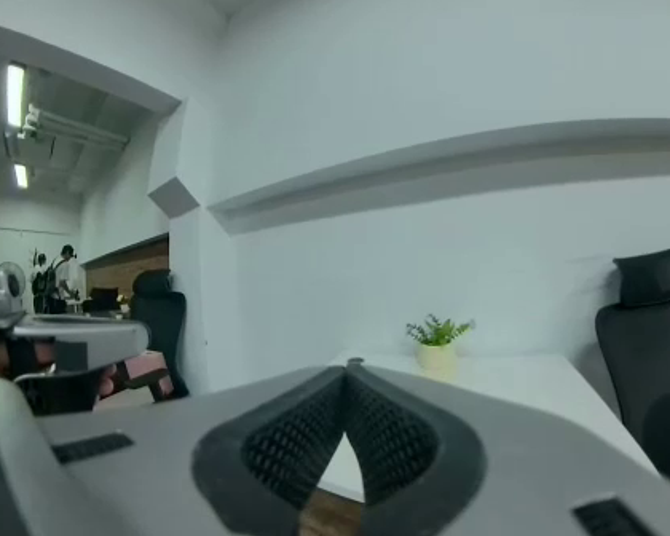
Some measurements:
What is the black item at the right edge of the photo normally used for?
Sitting on
What is the distance between the camera and the plant at pixel column 439, row 335? Give it in centimetres. Leave out the unit.
74.5
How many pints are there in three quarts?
There are six pints in three quarts.
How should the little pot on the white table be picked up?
Grip the pot gently and keep it upright
I need the depth offset of the surface at column 460, row 59 relative to the surface at column 439, row 410, please. Give it in centimetres. Leave out the unit.
52.1
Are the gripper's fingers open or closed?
Closed, with the tips together
